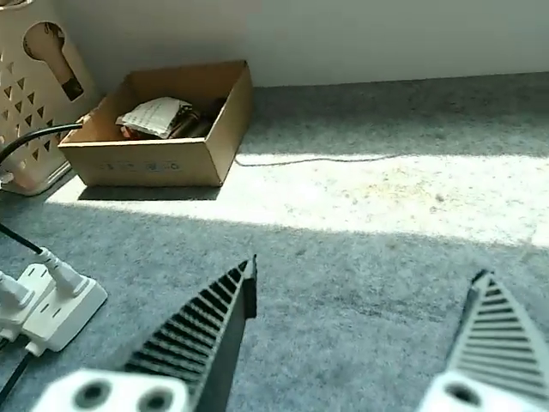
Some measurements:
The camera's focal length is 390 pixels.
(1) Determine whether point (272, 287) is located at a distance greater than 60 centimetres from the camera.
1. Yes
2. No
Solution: 2
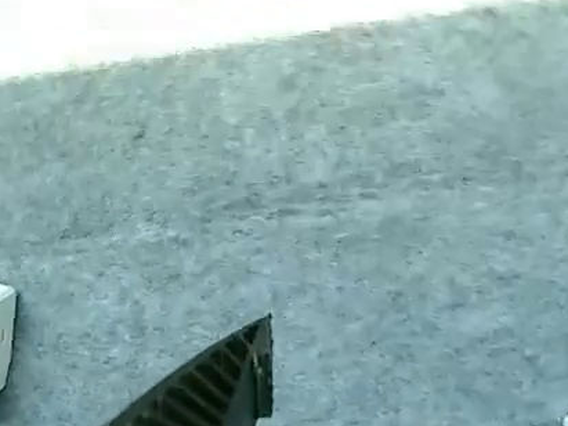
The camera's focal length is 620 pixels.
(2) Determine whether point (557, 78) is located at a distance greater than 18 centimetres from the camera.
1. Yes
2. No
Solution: 1
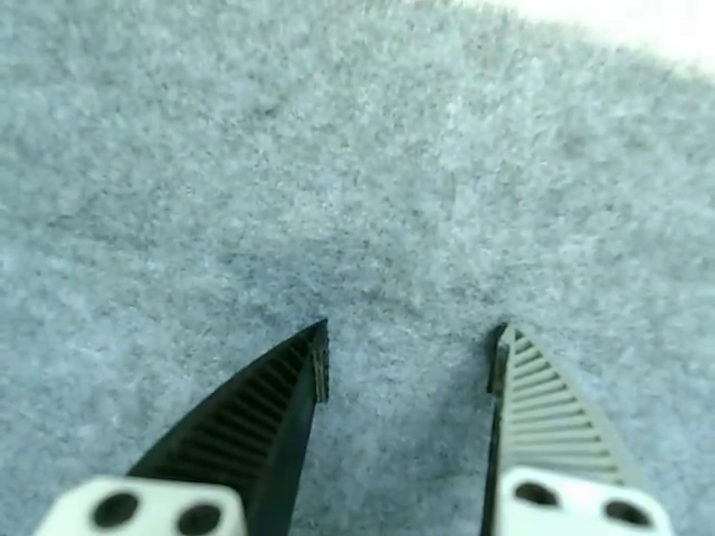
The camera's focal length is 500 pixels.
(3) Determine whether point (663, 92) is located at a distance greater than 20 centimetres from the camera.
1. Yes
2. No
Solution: 2
